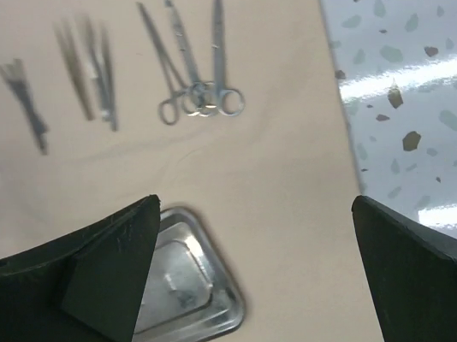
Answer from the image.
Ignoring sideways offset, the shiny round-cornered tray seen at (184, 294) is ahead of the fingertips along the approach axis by 0.059 m.
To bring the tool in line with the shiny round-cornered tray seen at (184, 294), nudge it left.
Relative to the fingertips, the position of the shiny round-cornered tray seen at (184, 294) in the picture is lower.
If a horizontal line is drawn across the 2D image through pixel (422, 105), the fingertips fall below it.
